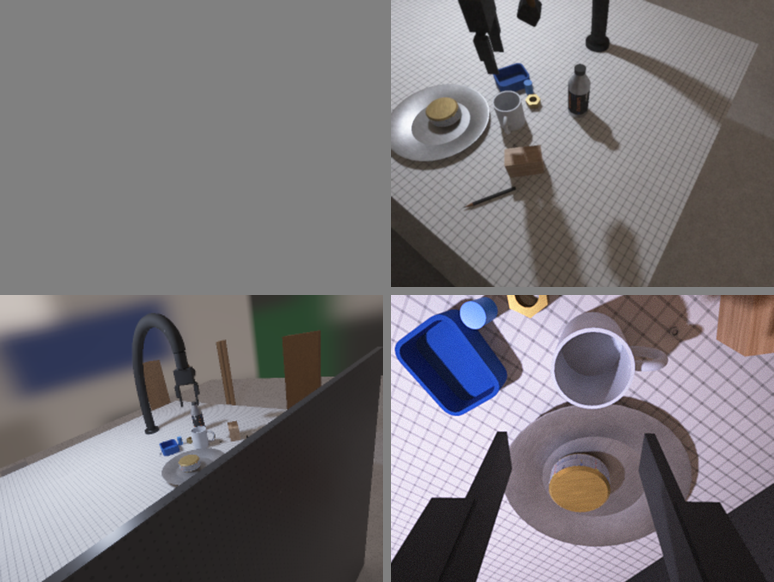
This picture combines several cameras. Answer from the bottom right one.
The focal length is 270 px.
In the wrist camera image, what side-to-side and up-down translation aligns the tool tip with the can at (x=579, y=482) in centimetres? 0.5 cm right, 16.8 cm down.
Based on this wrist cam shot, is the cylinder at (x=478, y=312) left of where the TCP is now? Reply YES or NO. YES.
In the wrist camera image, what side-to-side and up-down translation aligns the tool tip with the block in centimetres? 14.3 cm right, 5.7 cm up.
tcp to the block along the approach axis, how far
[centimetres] About 13.9 cm.
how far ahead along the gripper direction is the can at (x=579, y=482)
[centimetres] About 16.0 cm.
